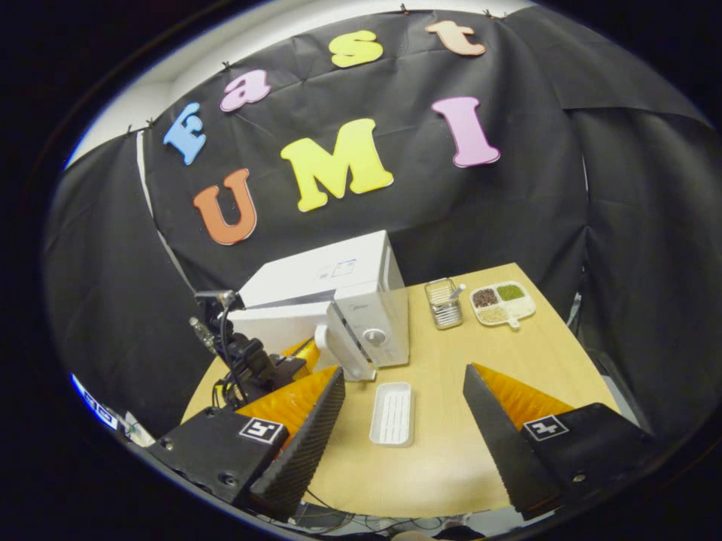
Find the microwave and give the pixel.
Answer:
(332, 301)

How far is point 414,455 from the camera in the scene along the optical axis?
296 mm

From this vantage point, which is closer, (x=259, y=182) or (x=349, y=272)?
(x=349, y=272)

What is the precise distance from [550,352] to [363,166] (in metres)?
0.83

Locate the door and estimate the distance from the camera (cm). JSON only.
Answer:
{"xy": [286, 330], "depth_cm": 43.7}

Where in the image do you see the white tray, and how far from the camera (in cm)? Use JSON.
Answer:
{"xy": [392, 414], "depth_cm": 38.7}

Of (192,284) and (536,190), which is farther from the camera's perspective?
(192,284)

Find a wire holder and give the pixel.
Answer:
(444, 304)

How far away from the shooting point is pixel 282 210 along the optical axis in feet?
2.86

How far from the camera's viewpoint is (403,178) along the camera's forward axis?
0.75m

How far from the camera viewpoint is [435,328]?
23.35 inches

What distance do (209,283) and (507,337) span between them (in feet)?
4.13

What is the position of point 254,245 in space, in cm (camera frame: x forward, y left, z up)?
(93.8, 45.0, 12.0)

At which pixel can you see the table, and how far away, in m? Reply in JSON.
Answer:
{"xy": [498, 361], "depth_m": 0.421}

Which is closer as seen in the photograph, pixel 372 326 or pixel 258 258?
pixel 372 326

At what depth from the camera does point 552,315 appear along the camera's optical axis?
17.57 inches

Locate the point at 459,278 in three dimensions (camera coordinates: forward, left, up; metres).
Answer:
(0.765, -0.330, -0.030)

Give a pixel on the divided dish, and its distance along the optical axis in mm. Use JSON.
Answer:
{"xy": [502, 303], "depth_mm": 554}

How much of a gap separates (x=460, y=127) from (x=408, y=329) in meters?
0.74

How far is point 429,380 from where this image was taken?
1.484 ft

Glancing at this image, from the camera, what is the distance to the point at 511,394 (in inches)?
3.40

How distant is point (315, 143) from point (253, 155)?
0.865 ft

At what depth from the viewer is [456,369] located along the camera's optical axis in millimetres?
451
